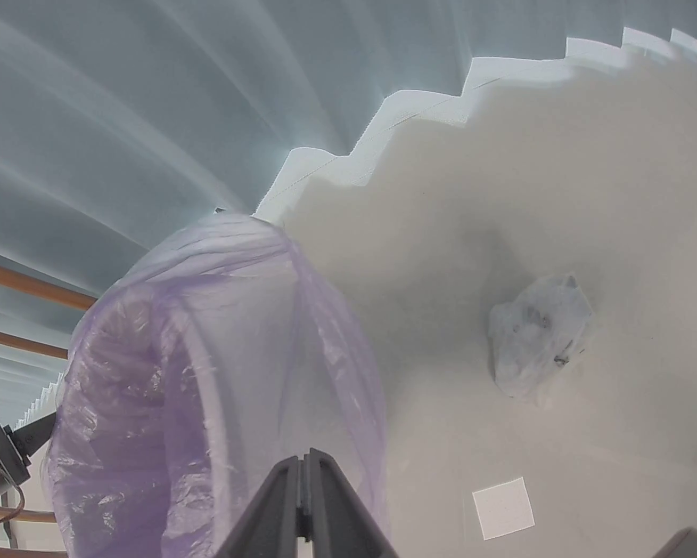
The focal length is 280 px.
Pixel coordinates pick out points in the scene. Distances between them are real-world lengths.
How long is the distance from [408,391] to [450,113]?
1.474 feet

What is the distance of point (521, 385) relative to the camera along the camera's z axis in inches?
8.59

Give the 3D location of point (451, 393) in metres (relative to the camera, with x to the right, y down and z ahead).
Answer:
(0.111, 0.115, 0.270)

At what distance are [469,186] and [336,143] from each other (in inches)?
8.16

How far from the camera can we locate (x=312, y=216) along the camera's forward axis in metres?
0.462

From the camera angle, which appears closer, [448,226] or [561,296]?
[561,296]

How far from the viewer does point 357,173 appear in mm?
464

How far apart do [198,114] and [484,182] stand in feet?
1.332

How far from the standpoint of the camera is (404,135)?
46.1 cm

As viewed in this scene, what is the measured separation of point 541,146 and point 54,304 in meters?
0.923

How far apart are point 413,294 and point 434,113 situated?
0.341m

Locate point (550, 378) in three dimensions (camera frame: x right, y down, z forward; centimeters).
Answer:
(17.0, 7.5, 19.6)

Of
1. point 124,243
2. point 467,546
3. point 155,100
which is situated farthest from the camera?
point 124,243

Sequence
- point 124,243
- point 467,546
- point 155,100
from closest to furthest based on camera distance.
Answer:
point 467,546, point 155,100, point 124,243

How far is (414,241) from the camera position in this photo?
0.366 meters

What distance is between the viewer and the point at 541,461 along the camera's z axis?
20.5 centimetres

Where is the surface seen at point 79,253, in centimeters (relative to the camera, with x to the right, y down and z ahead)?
(-44.8, -6.1, 33.9)

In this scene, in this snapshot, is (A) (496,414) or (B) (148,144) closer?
(A) (496,414)

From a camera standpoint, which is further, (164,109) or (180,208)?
(180,208)

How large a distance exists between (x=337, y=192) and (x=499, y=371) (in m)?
0.357

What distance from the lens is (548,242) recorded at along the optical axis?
0.294 meters

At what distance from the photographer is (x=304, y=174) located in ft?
1.694

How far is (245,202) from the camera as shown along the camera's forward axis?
1.472 ft
